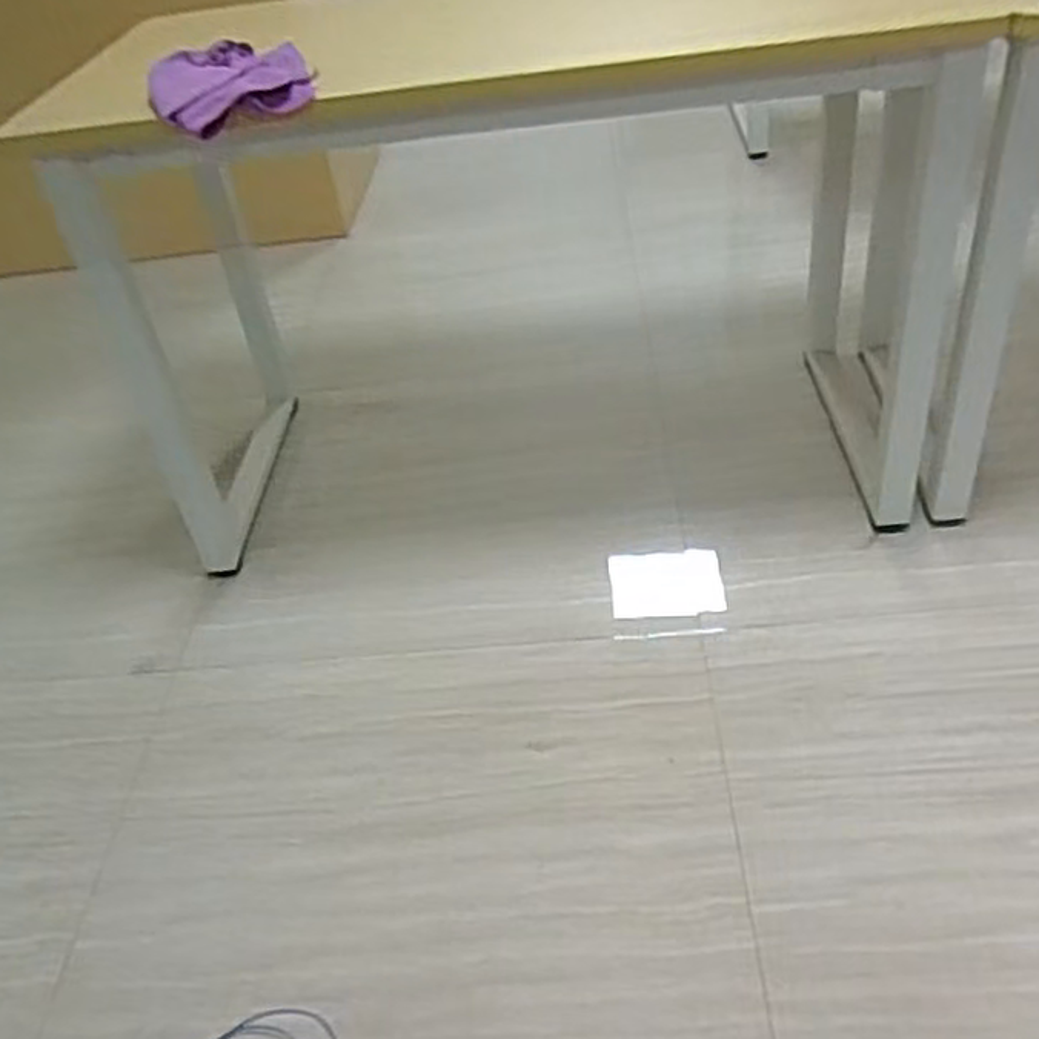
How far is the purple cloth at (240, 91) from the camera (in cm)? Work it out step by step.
Edge pixels: (149, 107), (306, 62)
Actual size: about 20.0 cm
Apparent size = sqrt((306 - 149)^2 + (107 - 62)^2) = 163 px
Focal length: about 990 px
Distance = focal length * actual size / apparent size = 990 * 20.0 / 163 = 121.5 cm
